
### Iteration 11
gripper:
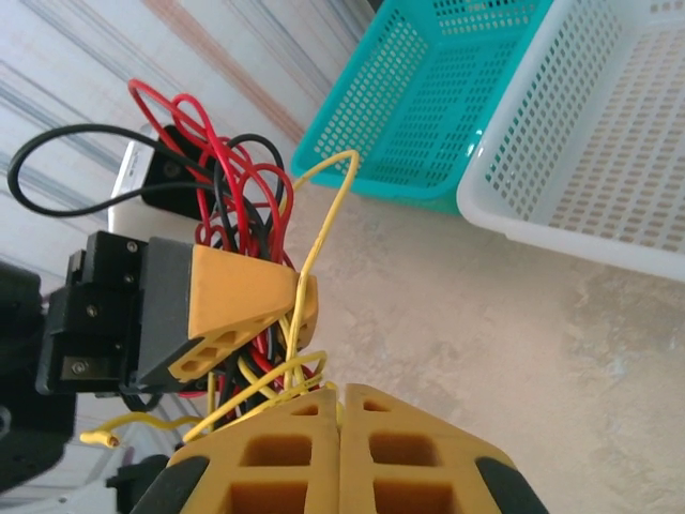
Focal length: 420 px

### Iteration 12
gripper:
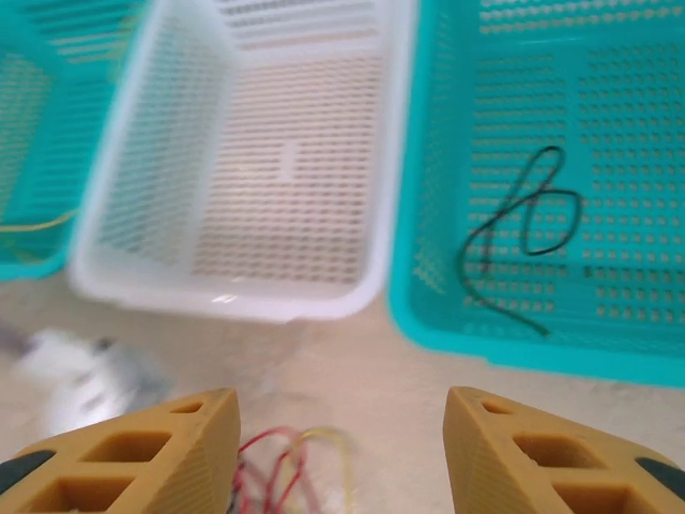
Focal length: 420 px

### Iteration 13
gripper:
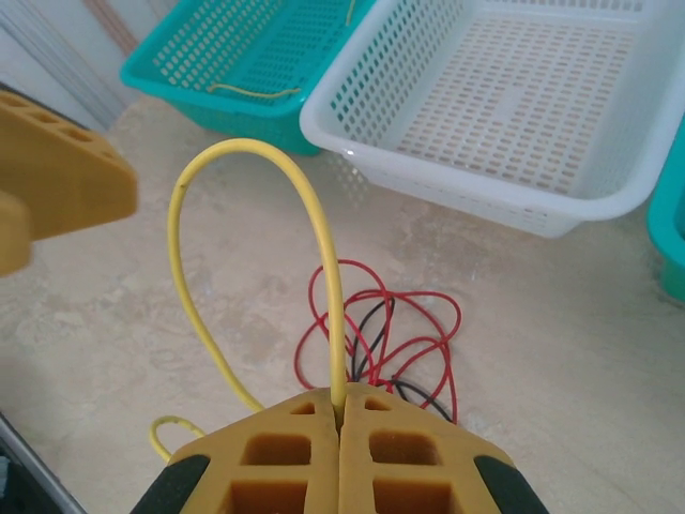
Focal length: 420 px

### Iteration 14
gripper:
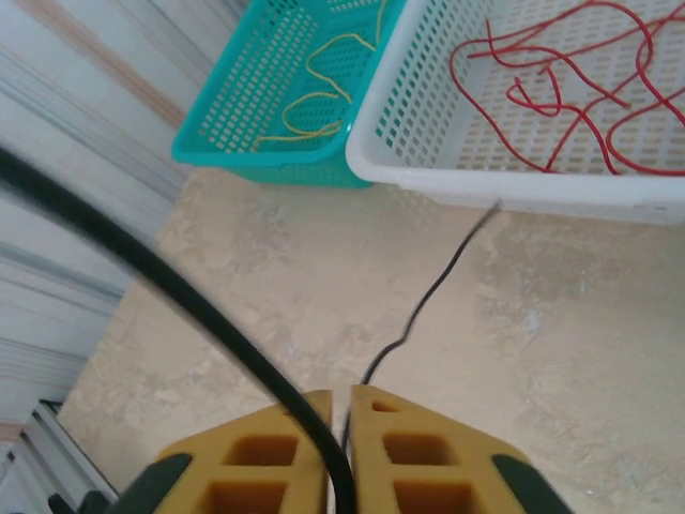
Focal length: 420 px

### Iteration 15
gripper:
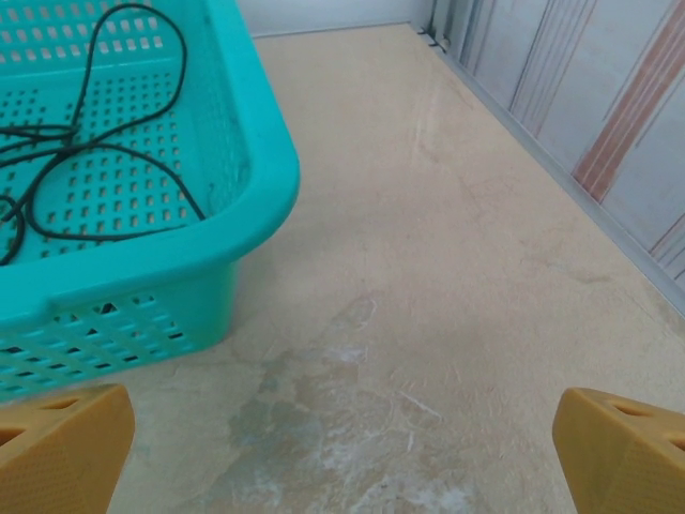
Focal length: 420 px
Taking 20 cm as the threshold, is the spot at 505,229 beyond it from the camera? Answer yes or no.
yes
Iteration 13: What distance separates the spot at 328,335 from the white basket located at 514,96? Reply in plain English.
The distance is about 30.8 cm.
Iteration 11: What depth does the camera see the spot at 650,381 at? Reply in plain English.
Around 32.2 cm.
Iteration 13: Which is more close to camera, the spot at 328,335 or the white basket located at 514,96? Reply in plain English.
Should be the spot at 328,335.
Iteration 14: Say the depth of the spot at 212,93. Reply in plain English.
Its depth is about 52.0 cm.
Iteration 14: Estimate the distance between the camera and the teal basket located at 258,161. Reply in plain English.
Estimated at 39.7 cm.
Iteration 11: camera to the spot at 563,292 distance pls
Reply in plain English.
Around 38.9 cm.
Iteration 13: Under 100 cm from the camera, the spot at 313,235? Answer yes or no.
yes
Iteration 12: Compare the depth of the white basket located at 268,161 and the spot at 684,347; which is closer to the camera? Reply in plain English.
The spot at 684,347.
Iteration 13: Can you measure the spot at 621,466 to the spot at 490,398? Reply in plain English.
Around 8.8 cm.
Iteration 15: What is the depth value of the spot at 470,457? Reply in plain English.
Roughly 16.9 cm.
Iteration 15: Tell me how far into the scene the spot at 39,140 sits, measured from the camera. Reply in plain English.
I'd say 28.3 cm.
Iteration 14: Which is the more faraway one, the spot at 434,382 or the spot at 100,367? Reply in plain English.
It's the spot at 100,367.
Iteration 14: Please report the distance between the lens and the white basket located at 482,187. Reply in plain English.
26.2 cm from the camera.
